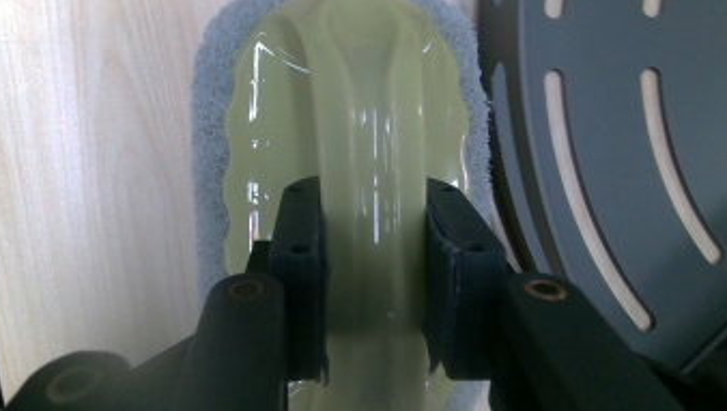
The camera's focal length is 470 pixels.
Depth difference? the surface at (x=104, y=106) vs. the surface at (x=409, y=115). Close to 0.095 metres.
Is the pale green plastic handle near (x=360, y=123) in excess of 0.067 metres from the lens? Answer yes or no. yes
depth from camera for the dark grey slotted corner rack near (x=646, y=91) 0.199 metres, roughly.
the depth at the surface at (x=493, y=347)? Looks like 0.079 metres.
